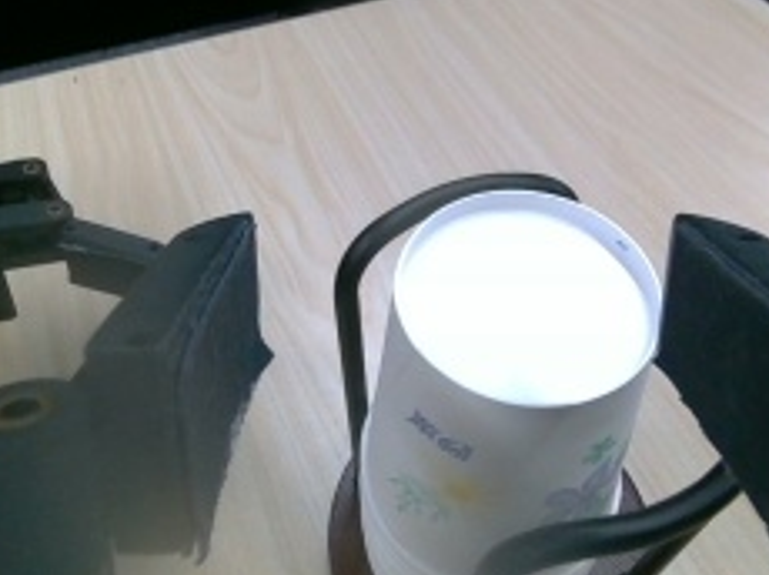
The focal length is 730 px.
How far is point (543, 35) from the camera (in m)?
0.449
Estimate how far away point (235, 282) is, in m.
0.088
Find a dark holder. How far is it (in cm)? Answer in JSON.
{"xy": [636, 539], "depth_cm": 12.3}
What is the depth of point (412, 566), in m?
0.184
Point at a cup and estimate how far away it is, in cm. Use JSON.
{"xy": [523, 312], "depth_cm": 14.8}
